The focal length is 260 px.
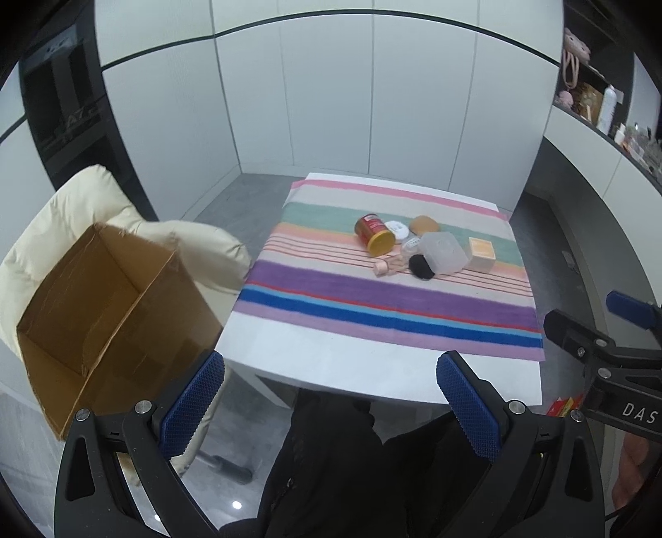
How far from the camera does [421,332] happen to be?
1.220ft

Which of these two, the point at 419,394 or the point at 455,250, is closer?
the point at 419,394

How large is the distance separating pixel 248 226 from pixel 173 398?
128.6 cm

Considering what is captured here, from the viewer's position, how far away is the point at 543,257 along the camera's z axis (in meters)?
1.08

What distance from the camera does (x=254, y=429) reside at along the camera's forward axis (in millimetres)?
687

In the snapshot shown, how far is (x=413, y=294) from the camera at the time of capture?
16.44 inches

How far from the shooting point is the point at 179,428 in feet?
0.21

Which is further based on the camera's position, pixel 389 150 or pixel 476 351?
pixel 389 150

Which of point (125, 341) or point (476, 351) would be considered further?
point (476, 351)

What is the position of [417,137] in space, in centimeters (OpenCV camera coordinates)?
(45.4, -73.1, 110.6)

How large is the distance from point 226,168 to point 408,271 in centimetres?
149.7

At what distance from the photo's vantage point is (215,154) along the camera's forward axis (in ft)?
4.33

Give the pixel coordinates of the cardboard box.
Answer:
(104,306)

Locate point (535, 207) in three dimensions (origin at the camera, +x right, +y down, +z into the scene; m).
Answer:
(1.530, -0.536, 1.373)

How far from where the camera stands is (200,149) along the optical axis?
1.18 m

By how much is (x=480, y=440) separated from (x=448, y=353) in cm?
4.5

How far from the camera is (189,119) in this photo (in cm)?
101.5

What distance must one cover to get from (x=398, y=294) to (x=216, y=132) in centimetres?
148.5
